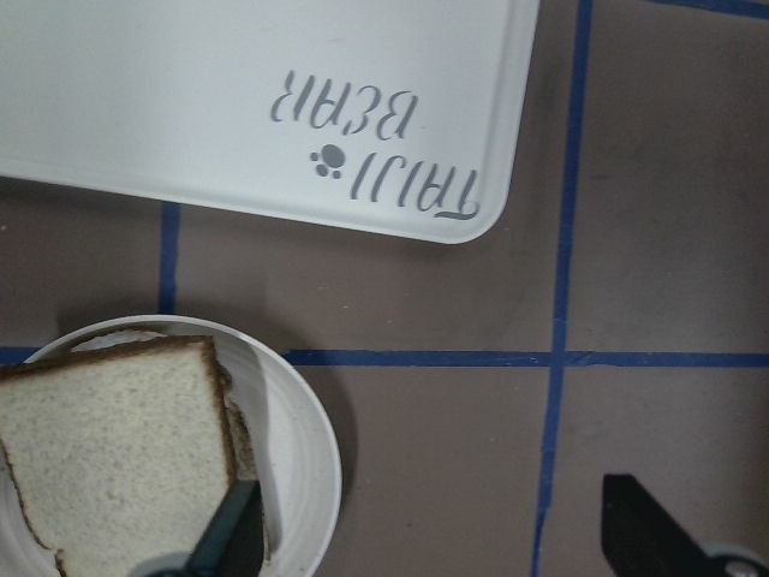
[request] Along the direction of approach, how far does the bread at (115, 432) lie ahead of the tips, in inches? Just the number.
[reply] 4.7
[request] teleop check: sideways distance from claw to the bread at (115, 432), in inches? Just the number. Count right as positive.
[reply] -5.9
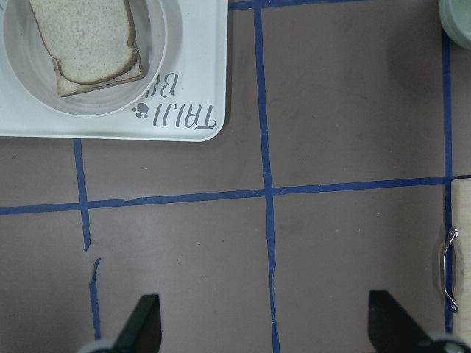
[request] Along the direction of approach, how far does the bread at (87, 34) lie ahead of the tips, in inches? Just the number.
[reply] 10.5
[request] teleop check: sideways distance from claw to the bread at (87, 34), in inches? Just the number. Count right as positive.
[reply] -7.5
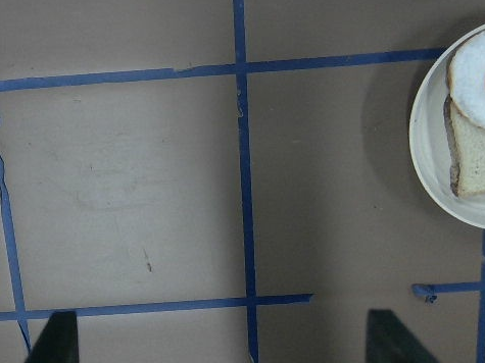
[request] Along the direction of approach, how far does the bread at (477, 146) lie ahead of the tips, in inches? Just the number.
[reply] 11.3
[request] teleop check: sideways distance from claw to the bread at (477, 146), in inches? Just the number. Count right as positive.
[reply] +10.3
